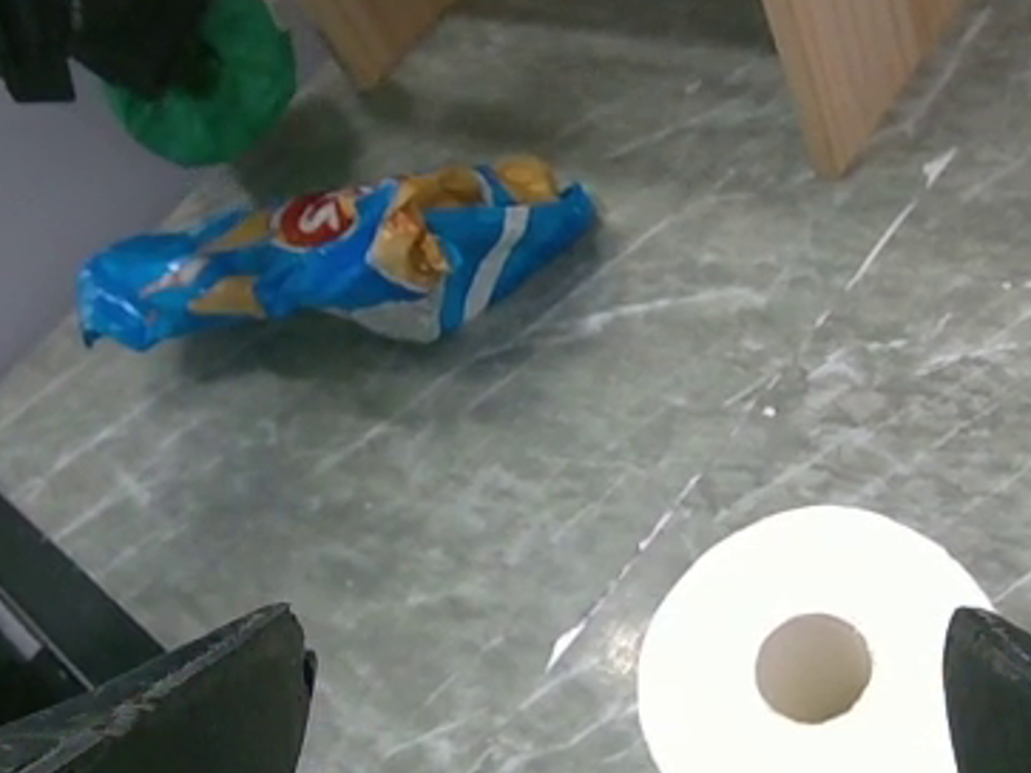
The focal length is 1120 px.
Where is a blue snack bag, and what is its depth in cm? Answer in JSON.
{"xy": [342, 248], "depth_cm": 53.2}
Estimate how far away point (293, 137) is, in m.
0.791
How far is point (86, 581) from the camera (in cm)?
61.3
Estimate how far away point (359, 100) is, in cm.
78.8
